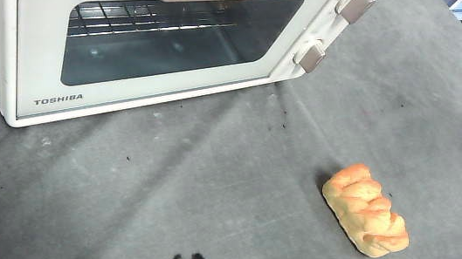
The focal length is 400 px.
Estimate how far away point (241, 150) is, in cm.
46.0
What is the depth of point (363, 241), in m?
0.433
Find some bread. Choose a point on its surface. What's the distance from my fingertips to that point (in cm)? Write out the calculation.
Where the fingertips would meet: at (188, 251), depth: about 13.3 cm
Bread: at (375, 229), depth: about 42.0 cm
Forward = object depth - fingertip depth = 42.0 - 13.3 = 28.7 cm
Right of the fingertips: about 19.7 cm
Down from the fingertips: about 3.5 cm
Straight-line distance = sqrt(forward^2 + right^2 + down^2) = sqrt(28.7^2 + 19.7^2 + 3.5^2) = 35.0 cm
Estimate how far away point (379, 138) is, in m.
0.568
